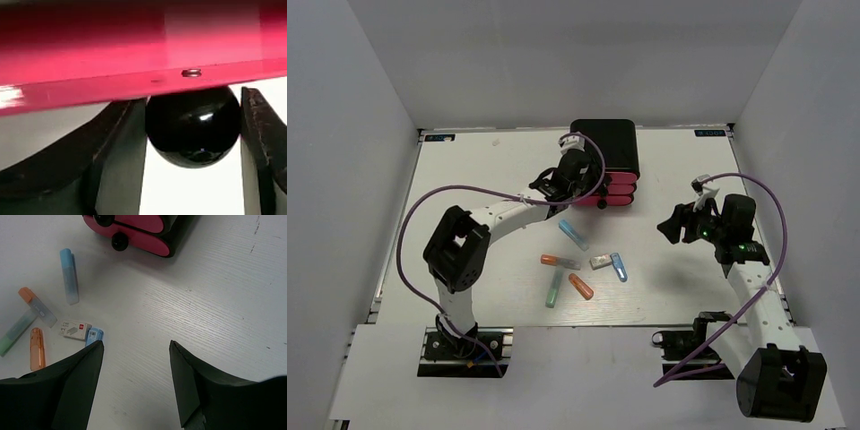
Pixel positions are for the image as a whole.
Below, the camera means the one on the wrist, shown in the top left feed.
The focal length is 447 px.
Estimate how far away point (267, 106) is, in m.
0.123
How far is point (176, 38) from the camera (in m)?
0.158
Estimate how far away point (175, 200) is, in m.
0.316
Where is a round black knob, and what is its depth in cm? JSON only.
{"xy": [193, 128], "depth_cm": 13.3}
